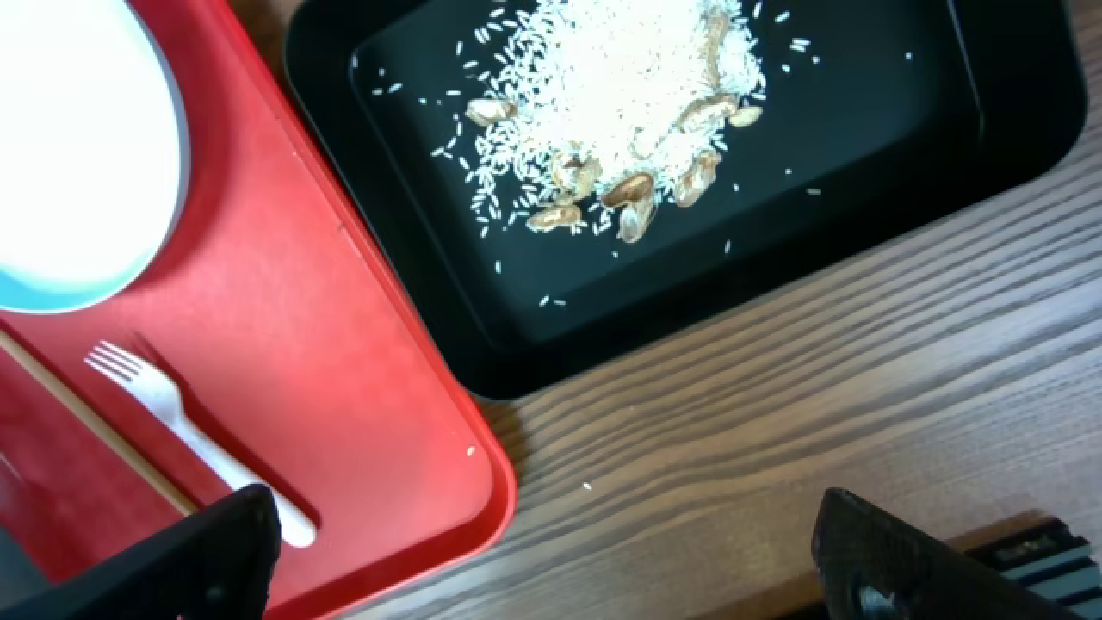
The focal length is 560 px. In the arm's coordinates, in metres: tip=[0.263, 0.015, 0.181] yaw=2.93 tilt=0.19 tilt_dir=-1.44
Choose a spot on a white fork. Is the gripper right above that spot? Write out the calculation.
White fork: pixel (140, 378)
Where the gripper would land: (572, 285)
Error right in the image ≈ -0.241 m
Error up in the image ≈ -0.057 m
Image right, in the arm's axes = (cos(yaw), sin(yaw)) = (cos(2.93), sin(2.93)) = (-0.978, 0.210)
Image up, in the arm's axes = (-sin(yaw), cos(yaw)) = (-0.210, -0.978)
Move = error right · image right + error up · image up = -0.241 · (-0.978, 0.210) + (-0.057) · (-0.210, -0.978) = (0.248, 0.005) m
Goal = tip + move = (0.263, 0.015) + (0.248, 0.005) = (0.511, 0.020) m
Distance to move = √(0.248² + 0.005²) = 0.248 m
Lined up (within 0.02 m)? 0.248 ≥ 0.02, so no
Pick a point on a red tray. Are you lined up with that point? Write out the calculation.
Red tray: pixel (266, 310)
Where the gripper would land: (572, 285)
Error right in the image ≈ -0.164 m
Error up in the image ≈ -0.017 m
Image right, in the arm's axes = (cos(yaw), sin(yaw)) = (cos(2.93), sin(2.93)) = (-0.978, 0.210)
Image up, in the arm's axes = (-sin(yaw), cos(yaw)) = (-0.210, -0.978)
Move = error right · image right + error up · image up = -0.164 · (-0.978, 0.210) + (-0.017) · (-0.210, -0.978) = (0.164, -0.018) m
Goal = tip + move = (0.263, 0.015) + (0.164, -0.018) = (0.427, -0.003) m
Distance to move = √(0.164² + (-0.018)²) = 0.165 m
Lined up (within 0.02 m)? 0.165 ≥ 0.02, so no
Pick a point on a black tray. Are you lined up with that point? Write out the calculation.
Black tray: pixel (935, 112)
Where the gripper would land: (572, 285)
Error right in the image ≈ 0.159 m
Error up in the image ≈ 0.081 m
Image right, in the arm's axes = (cos(yaw), sin(yaw)) = (cos(2.93), sin(2.93)) = (-0.978, 0.210)
Image up, in the arm's axes = (-sin(yaw), cos(yaw)) = (-0.210, -0.978)
Move = error right · image right + error up · image up = 0.159 · (-0.978, 0.210) + 0.081 · (-0.210, -0.978) = (-0.173, -0.046) m
Goal = tip + move = (0.263, 0.015) + (-0.173, -0.046) = (0.090, -0.031) m
Distance to move = √((-0.173)² + (-0.046)²) = 0.179 m
Lined up (within 0.02 m)? 0.179 ≥ 0.02, so no
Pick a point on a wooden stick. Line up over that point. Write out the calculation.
Wooden stick: pixel (97, 424)
Where the gripper would land: (572, 285)
Error right in the image ≈ -0.277 m
Error up in the image ≈ -0.088 m
Image right, in the arm's axes = (cos(yaw), sin(yaw)) = (cos(2.93), sin(2.93)) = (-0.978, 0.210)
Image up, in the arm's axes = (-sin(yaw), cos(yaw)) = (-0.210, -0.978)
Move = error right · image right + error up · image up = -0.277 · (-0.978, 0.210) + (-0.088) · (-0.210, -0.978) = (0.289, 0.028) m
Goal = tip + move = (0.263, 0.015) + (0.289, 0.028) = (0.552, 0.043) m
Distance to move = √(0.289² + 0.028²) = 0.290 m
Lined up before the move (within 0.02 m)? 0.290 ≥ 0.02, so no
